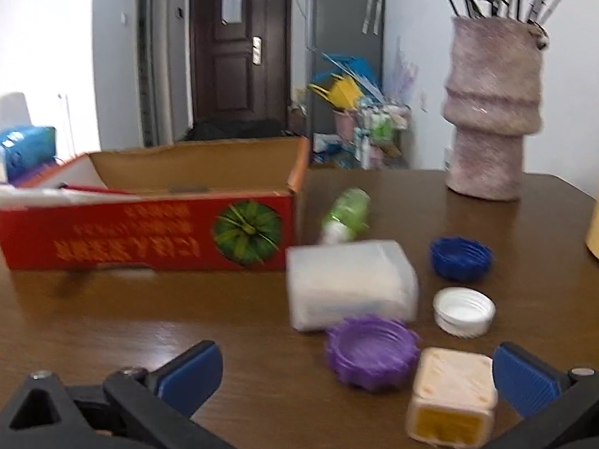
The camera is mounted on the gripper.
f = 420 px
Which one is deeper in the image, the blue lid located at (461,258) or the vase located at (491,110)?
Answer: the vase
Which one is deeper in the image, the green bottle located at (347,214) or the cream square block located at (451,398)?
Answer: the green bottle
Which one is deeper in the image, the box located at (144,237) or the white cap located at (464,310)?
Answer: the box
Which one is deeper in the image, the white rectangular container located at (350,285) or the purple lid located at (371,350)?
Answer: the white rectangular container
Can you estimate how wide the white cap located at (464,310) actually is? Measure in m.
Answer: 0.042 metres
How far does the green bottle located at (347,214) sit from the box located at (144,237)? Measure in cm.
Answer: 18.7 centimetres
